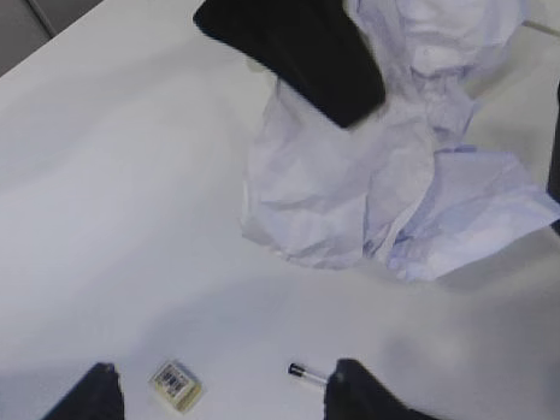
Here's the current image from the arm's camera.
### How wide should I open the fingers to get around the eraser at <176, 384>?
Around 1.4 inches

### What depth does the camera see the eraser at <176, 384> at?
Around 17.0 inches

